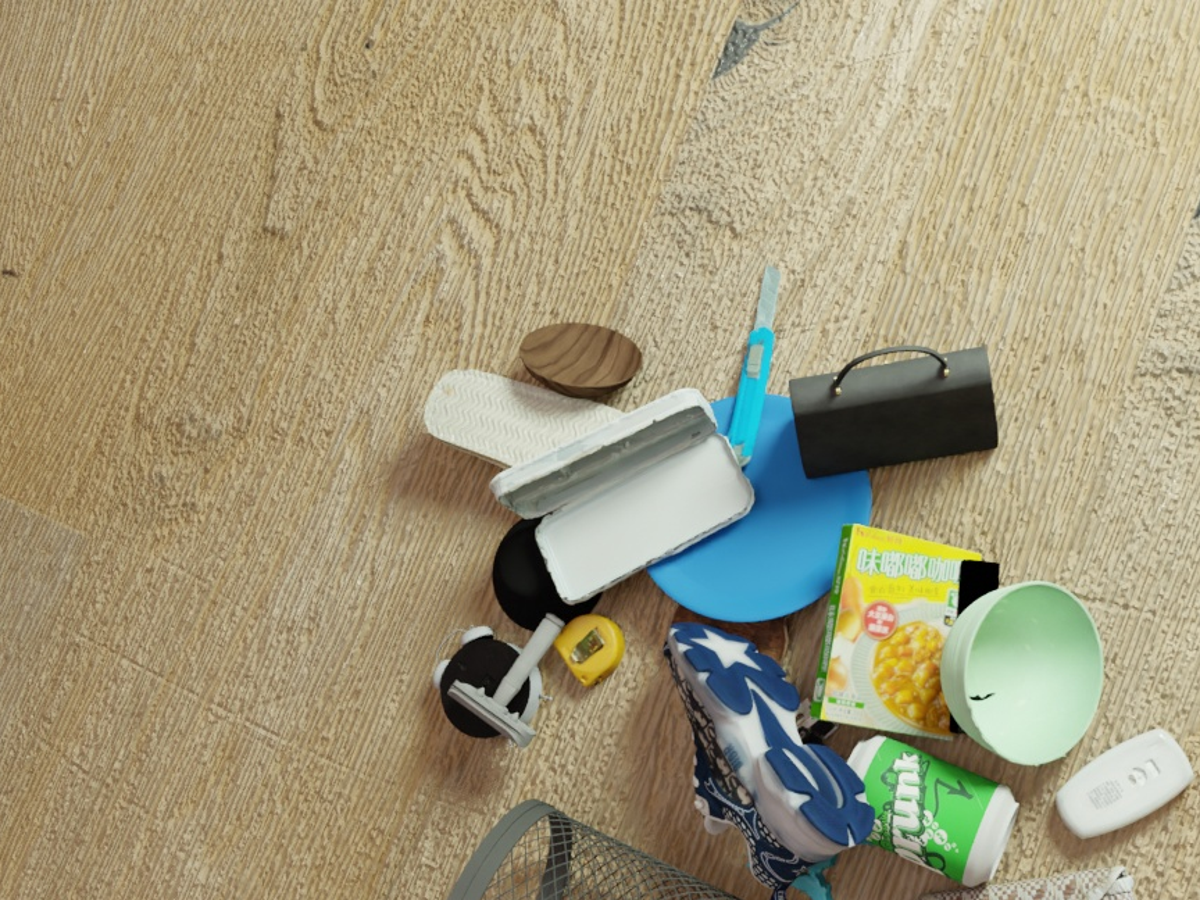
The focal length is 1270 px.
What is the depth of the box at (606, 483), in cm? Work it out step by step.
Edges: (536, 544), (730, 446)
Actual span parallel to the image plane ≈ 19.5 cm
Span in the image = √((730 - 536)² + (544 - 446)²) = 217 px
Distance = focal length × actual span / span in the image = 1270 × 19.5 / 217 = 114.1 cm
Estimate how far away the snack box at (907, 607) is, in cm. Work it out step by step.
Edges: (913, 536), (880, 730)
Actual span parallel to the image plane ≈ 16.9 cm
Span in the image = √((913 - 880)² + (730 - 536)²) = 197 px
Distance = focal length × actual span / span in the image = 1270 × 16.9 / 197 = 108.9 cm
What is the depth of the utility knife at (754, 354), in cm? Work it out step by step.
Edges: (776, 267), (738, 460)
Actual span parallel to the image plane ≈ 18.7 cm
Span in the image = √((776 - 738)² + (460 - 267)²) = 197 px
Distance = focal length × actual span / span in the image = 1270 × 18.7 / 197 = 120.6 cm
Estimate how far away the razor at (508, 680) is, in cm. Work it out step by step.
Edges: (552, 614), (517, 747)
Actual span parallel to the image plane ≈ 12.8 cm
Span in the image = √((552 - 517)² + (747 - 614)²) = 138 px
Distance = focal length × actual span / span in the image = 1270 × 12.8 / 138 = 117.8 cm
